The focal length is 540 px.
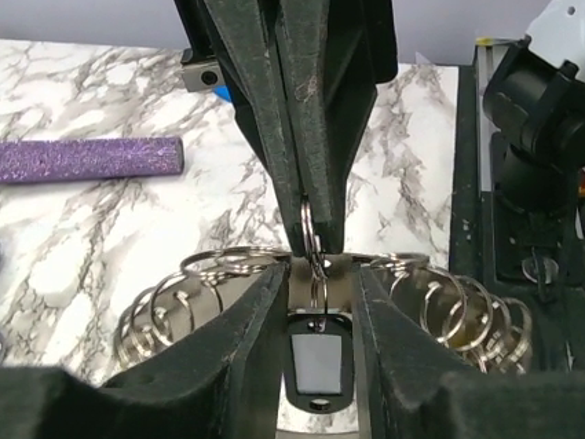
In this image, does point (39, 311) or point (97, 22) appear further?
point (97, 22)

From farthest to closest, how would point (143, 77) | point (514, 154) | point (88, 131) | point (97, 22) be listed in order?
point (97, 22)
point (143, 77)
point (88, 131)
point (514, 154)

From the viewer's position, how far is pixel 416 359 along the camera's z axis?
83 millimetres

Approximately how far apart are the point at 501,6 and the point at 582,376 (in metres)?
0.734

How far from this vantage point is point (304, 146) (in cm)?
13.6

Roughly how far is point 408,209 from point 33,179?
37.0 cm

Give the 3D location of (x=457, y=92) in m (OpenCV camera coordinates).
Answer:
(0.198, -0.152, 0.629)

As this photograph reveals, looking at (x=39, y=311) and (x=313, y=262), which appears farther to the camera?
(x=39, y=311)

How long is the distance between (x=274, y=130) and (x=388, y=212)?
37.4 centimetres

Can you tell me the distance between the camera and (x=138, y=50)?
770mm

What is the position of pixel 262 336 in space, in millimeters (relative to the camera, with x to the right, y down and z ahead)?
(-5, 22, 100)

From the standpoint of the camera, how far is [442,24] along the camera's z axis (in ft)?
2.286

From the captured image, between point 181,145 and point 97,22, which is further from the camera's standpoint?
point 97,22

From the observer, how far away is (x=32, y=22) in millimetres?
851

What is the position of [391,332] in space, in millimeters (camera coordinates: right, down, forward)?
(18, 20, 96)

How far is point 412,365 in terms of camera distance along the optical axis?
0.080 metres

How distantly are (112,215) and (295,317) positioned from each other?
0.423m

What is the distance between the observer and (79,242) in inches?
20.04

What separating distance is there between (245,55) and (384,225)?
0.365 meters

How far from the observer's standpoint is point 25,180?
558 mm

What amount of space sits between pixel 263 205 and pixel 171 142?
117 millimetres

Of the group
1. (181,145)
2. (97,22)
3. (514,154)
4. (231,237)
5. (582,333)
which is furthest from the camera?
(97,22)

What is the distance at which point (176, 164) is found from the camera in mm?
551
